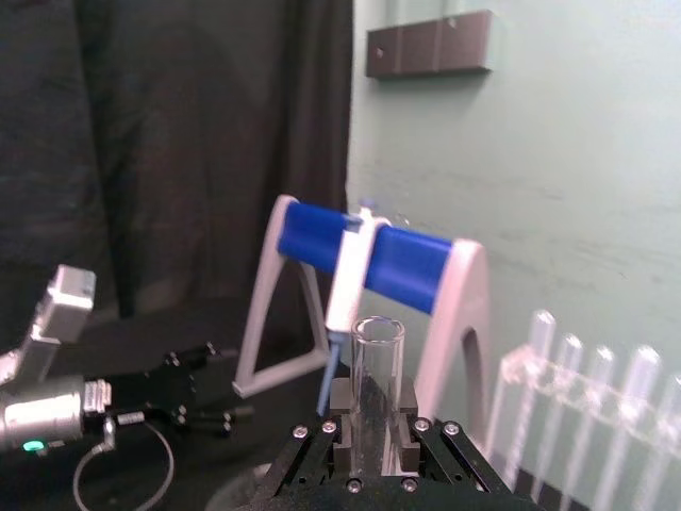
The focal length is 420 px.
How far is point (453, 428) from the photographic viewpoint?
0.453 feet

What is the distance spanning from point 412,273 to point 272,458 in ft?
0.913

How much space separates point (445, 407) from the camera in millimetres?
917

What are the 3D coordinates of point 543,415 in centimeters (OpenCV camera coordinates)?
(37.1, 29.1, 75.9)

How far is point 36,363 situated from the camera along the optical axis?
1.039 feet

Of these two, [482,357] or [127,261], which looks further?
[127,261]

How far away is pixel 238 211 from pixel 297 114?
234mm

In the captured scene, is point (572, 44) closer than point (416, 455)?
No

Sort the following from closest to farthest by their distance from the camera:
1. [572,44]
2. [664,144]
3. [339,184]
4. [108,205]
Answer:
[664,144] < [572,44] < [108,205] < [339,184]

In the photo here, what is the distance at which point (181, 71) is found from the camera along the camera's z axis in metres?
0.741

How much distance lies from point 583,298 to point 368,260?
0.433m

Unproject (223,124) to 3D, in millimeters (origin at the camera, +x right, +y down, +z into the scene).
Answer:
(-224, -256, 810)

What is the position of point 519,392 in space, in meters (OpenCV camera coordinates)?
(0.149, 0.113, 0.345)

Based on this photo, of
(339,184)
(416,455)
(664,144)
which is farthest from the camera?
(339,184)

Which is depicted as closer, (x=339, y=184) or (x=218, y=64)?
(x=218, y=64)

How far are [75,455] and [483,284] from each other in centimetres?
48.1

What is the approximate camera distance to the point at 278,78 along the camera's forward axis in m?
0.839

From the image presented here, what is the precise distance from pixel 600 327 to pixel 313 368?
0.459 m

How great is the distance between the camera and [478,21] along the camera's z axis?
0.673 metres

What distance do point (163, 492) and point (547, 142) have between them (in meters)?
0.698

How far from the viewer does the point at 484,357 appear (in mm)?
420

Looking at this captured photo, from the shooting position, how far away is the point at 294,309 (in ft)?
3.348

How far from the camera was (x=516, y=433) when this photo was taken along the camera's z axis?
0.356 m
